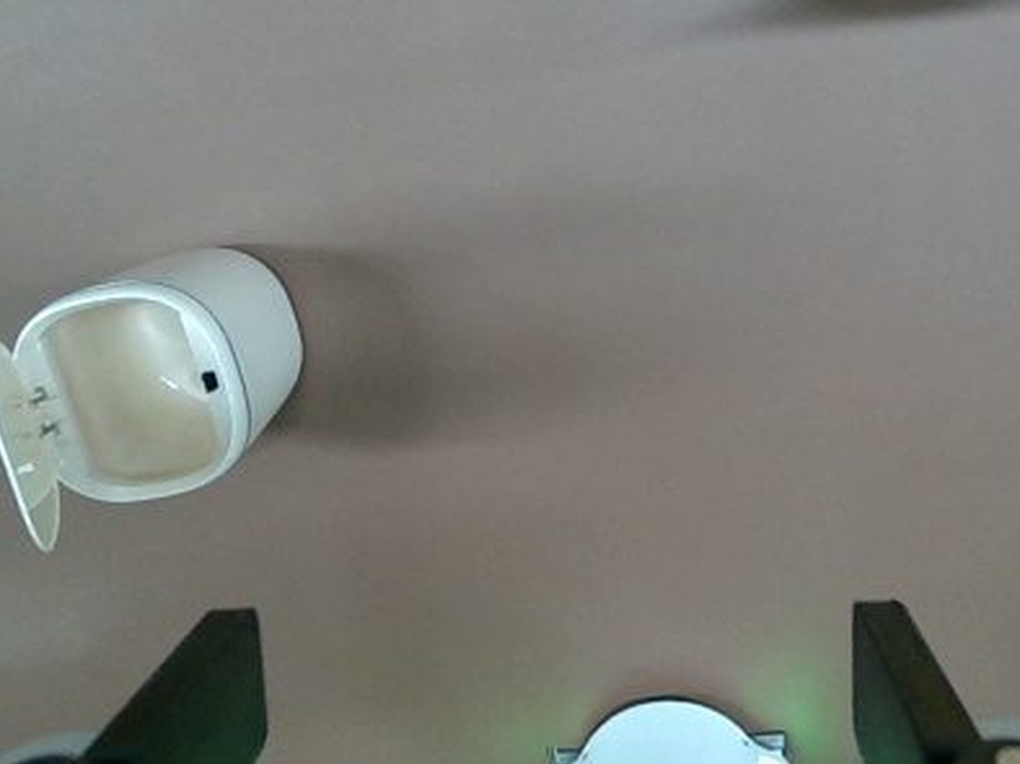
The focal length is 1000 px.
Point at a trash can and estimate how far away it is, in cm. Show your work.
Pixel: (143, 379)
Edge pixels: (103, 283), (189, 488)
Size in the image = sqrt((189 - 103)^2 + (488 - 283)^2) = 222 px
True size: about 13.2 cm
Distance from the camera = focal length * true size / size in the image = 1000 * 13.2 / 222 = 59.5 cm
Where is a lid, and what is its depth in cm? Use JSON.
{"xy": [24, 418], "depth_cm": 56.2}
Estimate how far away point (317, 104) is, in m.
0.679
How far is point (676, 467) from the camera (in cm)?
73.6
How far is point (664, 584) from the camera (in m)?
0.758
